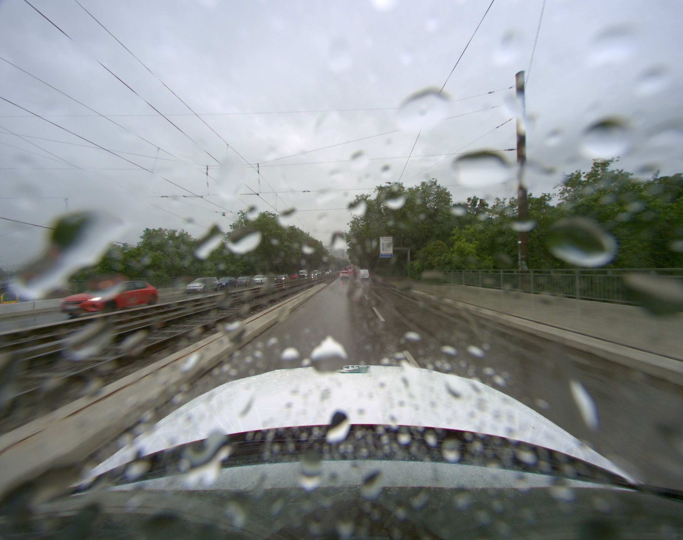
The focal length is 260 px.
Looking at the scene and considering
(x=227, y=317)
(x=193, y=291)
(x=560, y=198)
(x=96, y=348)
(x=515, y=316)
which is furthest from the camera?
(x=560, y=198)

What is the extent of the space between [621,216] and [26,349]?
30.8 m

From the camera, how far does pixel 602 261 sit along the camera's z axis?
16.0 metres

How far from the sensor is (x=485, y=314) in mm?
7982

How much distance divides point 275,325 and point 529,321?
667 centimetres

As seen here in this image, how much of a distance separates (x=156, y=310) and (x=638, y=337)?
14.6 meters

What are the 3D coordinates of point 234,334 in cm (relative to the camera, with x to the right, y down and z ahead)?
(-249, 144, 568)

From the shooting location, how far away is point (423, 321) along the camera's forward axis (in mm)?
7512

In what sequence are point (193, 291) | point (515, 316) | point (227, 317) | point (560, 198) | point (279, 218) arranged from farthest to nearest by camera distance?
point (279, 218) → point (560, 198) → point (193, 291) → point (227, 317) → point (515, 316)

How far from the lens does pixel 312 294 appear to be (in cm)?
1596

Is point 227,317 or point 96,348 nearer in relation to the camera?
point 96,348

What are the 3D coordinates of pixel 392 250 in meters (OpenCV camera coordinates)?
(7.01, -2.64, 38.52)

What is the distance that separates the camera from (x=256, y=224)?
54.8 meters

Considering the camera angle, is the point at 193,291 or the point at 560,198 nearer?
the point at 193,291

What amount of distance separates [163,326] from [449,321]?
8.06 m

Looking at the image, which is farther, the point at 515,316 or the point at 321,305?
the point at 321,305

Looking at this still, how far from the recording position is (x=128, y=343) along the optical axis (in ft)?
18.2

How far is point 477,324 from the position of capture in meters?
7.05

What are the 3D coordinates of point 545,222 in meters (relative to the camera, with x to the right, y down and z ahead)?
(16.04, -3.65, 20.60)

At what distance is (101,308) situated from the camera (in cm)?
1179

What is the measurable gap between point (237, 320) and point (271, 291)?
1138cm

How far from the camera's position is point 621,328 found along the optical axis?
17.4 ft

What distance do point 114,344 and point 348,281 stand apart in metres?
43.6
